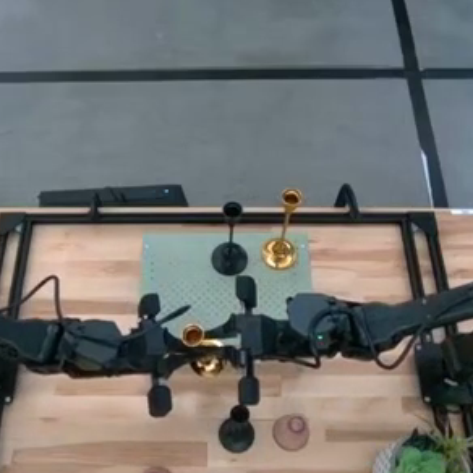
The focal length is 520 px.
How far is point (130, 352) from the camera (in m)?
0.718
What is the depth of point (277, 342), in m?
0.736
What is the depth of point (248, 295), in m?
0.764
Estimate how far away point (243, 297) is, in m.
0.763
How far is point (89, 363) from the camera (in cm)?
70.1
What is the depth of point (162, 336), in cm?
77.9
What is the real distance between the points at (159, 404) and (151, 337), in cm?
9.6
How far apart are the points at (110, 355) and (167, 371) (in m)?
0.085
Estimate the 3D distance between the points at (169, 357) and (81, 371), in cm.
12.7
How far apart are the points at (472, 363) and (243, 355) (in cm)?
41.5
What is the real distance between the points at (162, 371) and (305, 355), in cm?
20.8
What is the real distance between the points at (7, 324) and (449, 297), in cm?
61.1
